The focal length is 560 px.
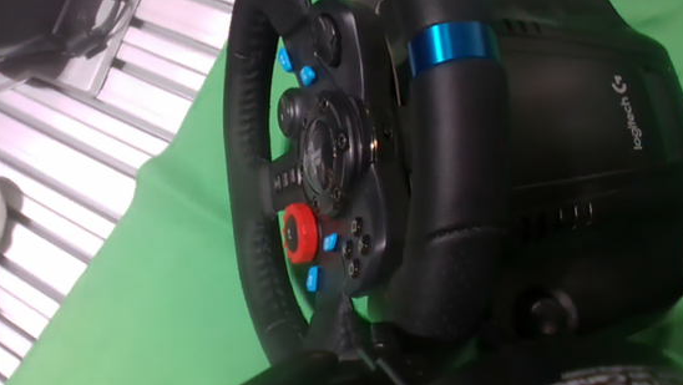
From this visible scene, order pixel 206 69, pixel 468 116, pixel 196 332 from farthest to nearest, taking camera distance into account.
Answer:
1. pixel 206 69
2. pixel 196 332
3. pixel 468 116

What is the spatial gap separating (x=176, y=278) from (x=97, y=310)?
0.085 meters

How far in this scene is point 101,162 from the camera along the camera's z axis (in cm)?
54.6

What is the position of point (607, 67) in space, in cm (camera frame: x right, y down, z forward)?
(13.5, -6.3, 28.8)

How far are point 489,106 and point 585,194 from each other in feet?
0.437

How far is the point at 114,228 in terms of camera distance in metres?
0.529

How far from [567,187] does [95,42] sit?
0.472m

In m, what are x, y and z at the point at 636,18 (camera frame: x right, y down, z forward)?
(0.221, -0.131, 0.427)

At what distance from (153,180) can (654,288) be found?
404mm

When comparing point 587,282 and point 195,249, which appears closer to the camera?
point 587,282

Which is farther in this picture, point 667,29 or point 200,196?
point 200,196

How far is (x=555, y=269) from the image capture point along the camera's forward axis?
0.261 metres

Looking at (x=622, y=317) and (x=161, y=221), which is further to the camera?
(x=161, y=221)

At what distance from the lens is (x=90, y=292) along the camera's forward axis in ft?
1.705

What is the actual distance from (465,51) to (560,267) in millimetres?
149

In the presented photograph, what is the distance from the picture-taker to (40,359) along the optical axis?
0.523 meters

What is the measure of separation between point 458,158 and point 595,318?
162 millimetres

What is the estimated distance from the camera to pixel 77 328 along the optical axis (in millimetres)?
516

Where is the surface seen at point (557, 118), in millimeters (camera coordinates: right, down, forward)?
(101, -34, 265)

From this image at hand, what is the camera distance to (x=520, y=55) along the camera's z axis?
264 mm

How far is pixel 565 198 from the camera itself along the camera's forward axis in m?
0.256

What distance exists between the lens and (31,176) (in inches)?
22.37

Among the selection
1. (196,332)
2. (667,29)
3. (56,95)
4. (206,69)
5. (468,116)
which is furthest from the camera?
(56,95)
